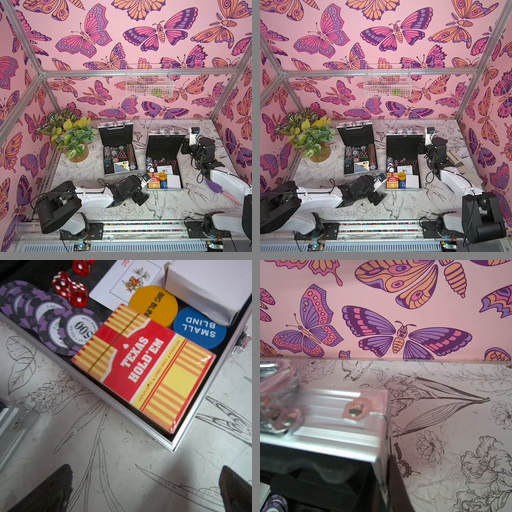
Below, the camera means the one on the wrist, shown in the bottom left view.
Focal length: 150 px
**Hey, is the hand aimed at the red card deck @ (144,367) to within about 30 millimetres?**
No

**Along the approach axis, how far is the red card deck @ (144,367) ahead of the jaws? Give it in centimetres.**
Looks like 4.3 centimetres.

